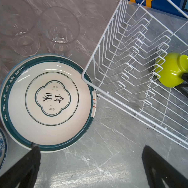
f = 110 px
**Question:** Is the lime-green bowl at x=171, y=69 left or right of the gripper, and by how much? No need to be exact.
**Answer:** 24 cm to the right

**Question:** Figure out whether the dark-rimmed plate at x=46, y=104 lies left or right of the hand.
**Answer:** left

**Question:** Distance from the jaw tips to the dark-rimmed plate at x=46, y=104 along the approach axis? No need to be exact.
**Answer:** 14 cm

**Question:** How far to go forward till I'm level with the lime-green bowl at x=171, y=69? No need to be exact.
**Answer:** 25 cm

